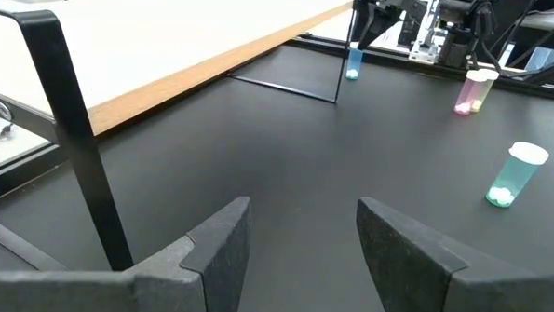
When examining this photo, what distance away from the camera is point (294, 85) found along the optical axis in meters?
0.52

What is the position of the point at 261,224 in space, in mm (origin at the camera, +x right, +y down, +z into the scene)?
(-14, 60, 261)

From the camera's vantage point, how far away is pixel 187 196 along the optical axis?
0.28 m

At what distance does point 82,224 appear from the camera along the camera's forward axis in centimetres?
24.8

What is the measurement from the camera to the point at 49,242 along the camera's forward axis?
231mm

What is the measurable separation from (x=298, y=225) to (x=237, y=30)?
0.17m

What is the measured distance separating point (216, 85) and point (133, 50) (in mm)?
341

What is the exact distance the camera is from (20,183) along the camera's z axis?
0.28m

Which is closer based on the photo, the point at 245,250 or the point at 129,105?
the point at 245,250

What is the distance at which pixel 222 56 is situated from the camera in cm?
18.0

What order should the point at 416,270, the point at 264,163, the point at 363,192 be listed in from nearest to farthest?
the point at 416,270
the point at 363,192
the point at 264,163

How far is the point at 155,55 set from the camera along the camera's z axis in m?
0.17

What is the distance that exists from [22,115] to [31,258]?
167 millimetres

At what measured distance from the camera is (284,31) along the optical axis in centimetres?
24.8

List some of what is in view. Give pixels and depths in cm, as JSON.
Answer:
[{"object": "mat", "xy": [294, 158], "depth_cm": 34.5}]

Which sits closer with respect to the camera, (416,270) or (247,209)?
(416,270)

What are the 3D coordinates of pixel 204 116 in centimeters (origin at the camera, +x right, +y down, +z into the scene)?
(-9.9, -5.3, 41.0)

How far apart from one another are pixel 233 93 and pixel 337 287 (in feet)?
1.13
